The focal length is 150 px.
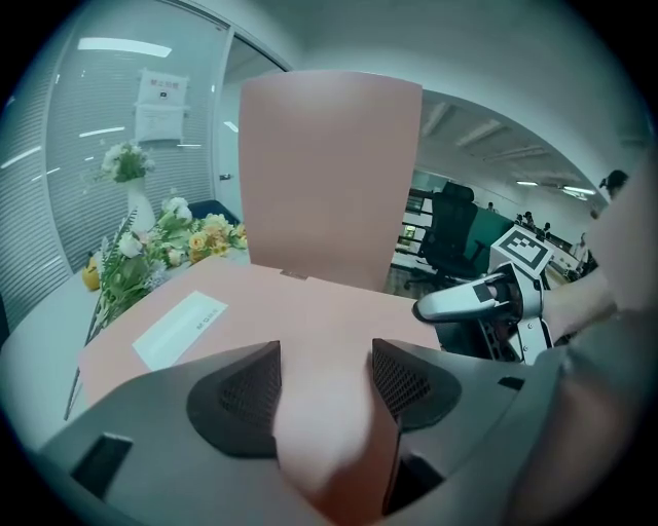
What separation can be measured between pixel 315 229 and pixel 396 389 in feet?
0.679

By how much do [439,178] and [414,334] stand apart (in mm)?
4940

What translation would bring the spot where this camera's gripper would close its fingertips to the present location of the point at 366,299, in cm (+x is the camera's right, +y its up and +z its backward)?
(2.7, 2.3, -2.4)

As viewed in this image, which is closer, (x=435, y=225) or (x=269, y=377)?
(x=269, y=377)

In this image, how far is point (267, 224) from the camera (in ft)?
0.742

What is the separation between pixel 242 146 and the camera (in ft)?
0.552

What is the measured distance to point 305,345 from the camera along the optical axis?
103mm

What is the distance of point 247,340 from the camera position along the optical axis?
100 mm

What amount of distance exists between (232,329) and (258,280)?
1.96 inches

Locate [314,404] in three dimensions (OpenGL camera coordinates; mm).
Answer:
(-8, -83, -74)

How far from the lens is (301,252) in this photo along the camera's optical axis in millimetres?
244

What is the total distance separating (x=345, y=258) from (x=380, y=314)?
0.126 metres

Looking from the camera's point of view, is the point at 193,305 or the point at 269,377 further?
the point at 193,305

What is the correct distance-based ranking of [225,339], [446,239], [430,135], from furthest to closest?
[430,135], [446,239], [225,339]

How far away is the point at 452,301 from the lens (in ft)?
0.398

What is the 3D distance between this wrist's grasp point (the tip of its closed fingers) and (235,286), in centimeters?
10.1

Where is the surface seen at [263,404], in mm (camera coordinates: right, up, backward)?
(-33, -72, -62)

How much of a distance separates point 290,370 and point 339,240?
0.596ft

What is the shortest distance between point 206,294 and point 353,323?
0.135 meters

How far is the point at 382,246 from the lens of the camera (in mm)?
228

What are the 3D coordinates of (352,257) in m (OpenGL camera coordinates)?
(0.039, 0.014, -0.241)

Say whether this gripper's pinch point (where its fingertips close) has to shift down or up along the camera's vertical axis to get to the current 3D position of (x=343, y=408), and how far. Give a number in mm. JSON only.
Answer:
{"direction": "down", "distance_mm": 32}

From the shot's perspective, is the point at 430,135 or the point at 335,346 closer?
the point at 335,346

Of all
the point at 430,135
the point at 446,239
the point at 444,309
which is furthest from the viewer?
the point at 430,135

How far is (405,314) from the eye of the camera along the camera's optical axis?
13.9cm

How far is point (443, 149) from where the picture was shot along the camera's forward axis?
2.741 meters

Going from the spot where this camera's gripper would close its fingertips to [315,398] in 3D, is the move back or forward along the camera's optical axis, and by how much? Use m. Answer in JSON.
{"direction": "back", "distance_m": 0.032}
